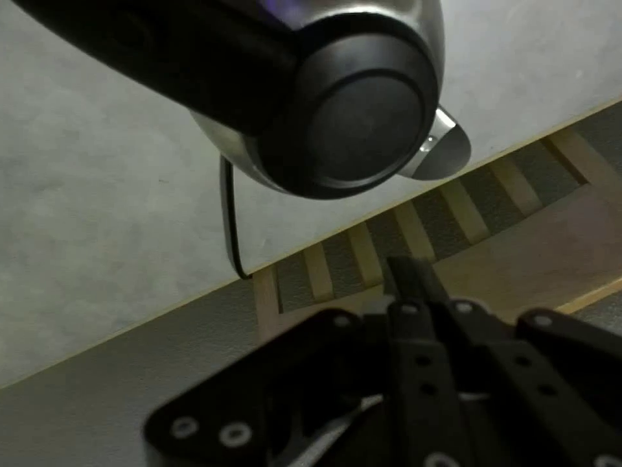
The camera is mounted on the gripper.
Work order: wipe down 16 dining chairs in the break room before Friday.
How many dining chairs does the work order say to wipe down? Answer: The work order says to wipe down 16 dining chairs.
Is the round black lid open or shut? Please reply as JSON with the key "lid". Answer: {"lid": "shut"}
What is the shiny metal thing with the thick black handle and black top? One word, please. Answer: Kettle
Tell me how far it is between the round black lid at pixel [367, 126] and the point at [334, 290]. A rough figure will do. Answer: 40 cm.
The round black lid at pixel [367, 126] is it farther from camera than the point at [241, 31]? Answer yes or no. Answer: Yes.
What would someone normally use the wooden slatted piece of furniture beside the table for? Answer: It is normally used for sitting on.
